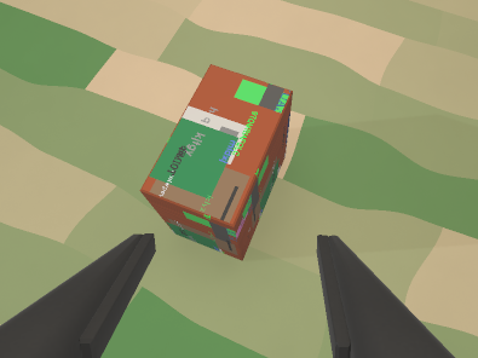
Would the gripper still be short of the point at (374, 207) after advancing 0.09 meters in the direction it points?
Yes
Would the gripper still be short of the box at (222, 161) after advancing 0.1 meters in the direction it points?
No
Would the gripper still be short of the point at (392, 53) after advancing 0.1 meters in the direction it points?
Yes
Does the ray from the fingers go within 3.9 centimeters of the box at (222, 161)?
Yes
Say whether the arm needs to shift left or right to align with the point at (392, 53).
Hmm, right.
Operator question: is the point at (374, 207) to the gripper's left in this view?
No
